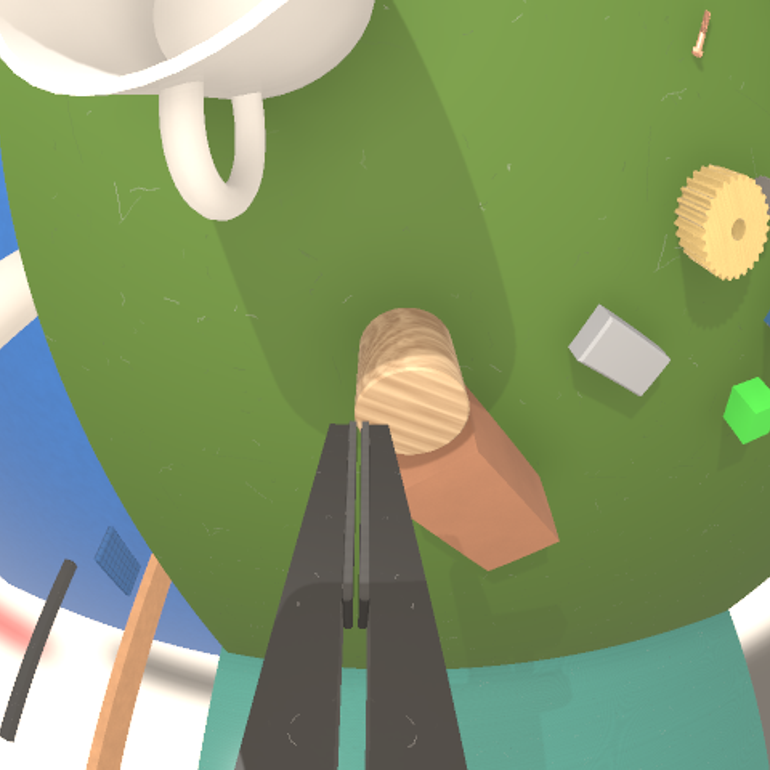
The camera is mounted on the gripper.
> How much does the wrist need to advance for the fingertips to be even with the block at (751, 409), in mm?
Around 67 mm forward.
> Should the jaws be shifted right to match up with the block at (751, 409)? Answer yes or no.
Yes
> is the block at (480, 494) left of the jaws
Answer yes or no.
No
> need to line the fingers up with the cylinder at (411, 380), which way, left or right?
Going by the photo, right.
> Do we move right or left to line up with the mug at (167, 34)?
For the mug at (167, 34), it's left.
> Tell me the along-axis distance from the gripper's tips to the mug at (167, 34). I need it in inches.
Around 3.8 in to go.
